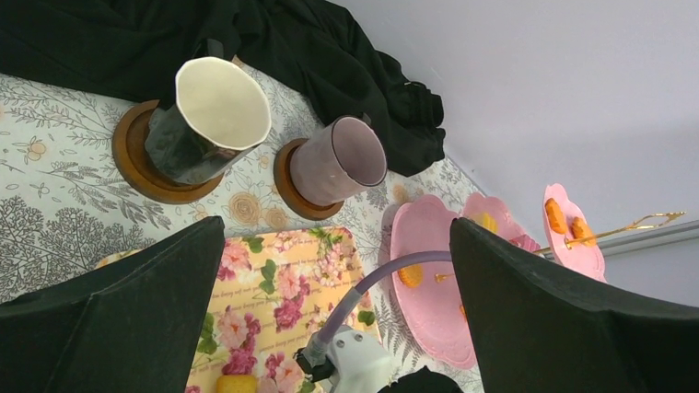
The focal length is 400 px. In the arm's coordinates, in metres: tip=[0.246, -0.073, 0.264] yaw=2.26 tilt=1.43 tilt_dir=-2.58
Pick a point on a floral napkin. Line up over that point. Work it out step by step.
Floral napkin: at (288, 272)
Where the gripper would land: (132, 316)
Error right in the picture ~ 0.149 m
Error up in the picture ~ 0.064 m
Picture right, in the arm's axes = (cos(yaw), sin(yaw)) = (cos(2.26), sin(2.26)) = (-0.636, 0.772)
Picture up, in the arm's axes = (-sin(yaw), cos(yaw)) = (-0.772, -0.636)
Move = error right * picture right + error up * picture up = 0.149 * (-0.636, 0.772) + 0.064 * (-0.772, -0.636) = (-0.144, 0.074) m
New position = tip + move = (0.246, -0.073) + (-0.144, 0.074) = (0.102, 0.001) m
Length of the move = sqrt((-0.144)**2 + 0.074**2) = 0.162 m
Lined up already (within 0.02 m)? 0.162 >= 0.02, so no
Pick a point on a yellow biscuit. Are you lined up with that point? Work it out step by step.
Yellow biscuit: at (557, 220)
Where the gripper would land: (132, 316)
Error right in the picture ~ 0.380 m
Error up in the picture ~ 0.123 m
Picture right, in the arm's axes = (cos(yaw), sin(yaw)) = (cos(2.26), sin(2.26)) = (-0.636, 0.772)
Picture up, in the arm's axes = (-sin(yaw), cos(yaw)) = (-0.772, -0.636)
Move = error right * picture right + error up * picture up = 0.380 * (-0.636, 0.772) + 0.123 * (-0.772, -0.636) = (-0.337, 0.215) m
New position = tip + move = (0.246, -0.073) + (-0.337, 0.215) = (-0.091, 0.142) m
Length of the move = sqrt((-0.337)**2 + 0.215**2) = 0.400 m
Lined up (within 0.02 m)? 0.400 >= 0.02, so no
